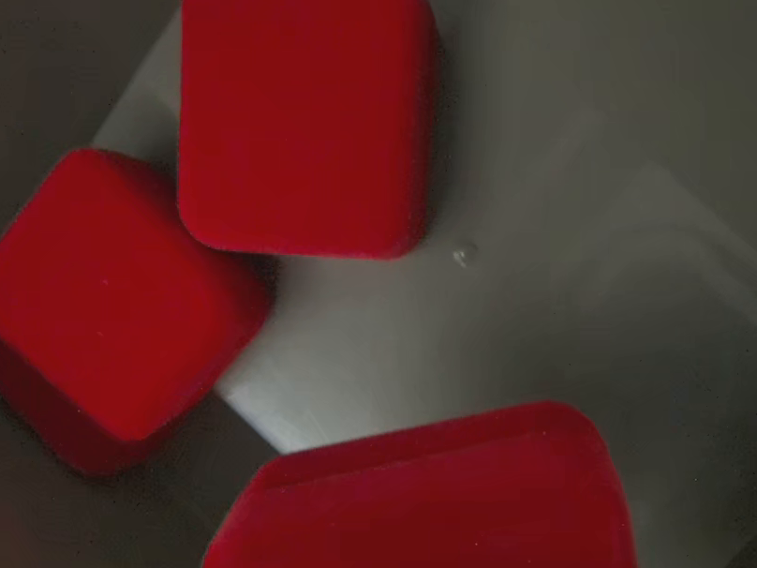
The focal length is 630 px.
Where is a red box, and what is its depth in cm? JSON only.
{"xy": [304, 148], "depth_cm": 13.5}
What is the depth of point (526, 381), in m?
0.15
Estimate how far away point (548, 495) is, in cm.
8.1
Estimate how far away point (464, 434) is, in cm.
8.8
